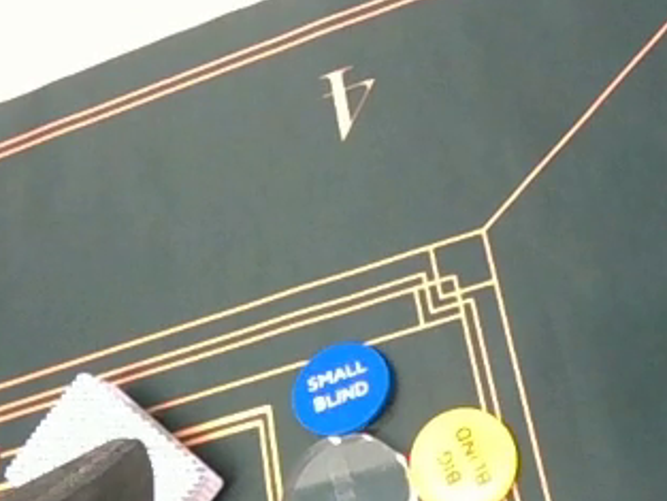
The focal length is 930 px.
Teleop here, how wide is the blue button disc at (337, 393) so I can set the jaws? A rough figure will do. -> Around 2in, I'd say.
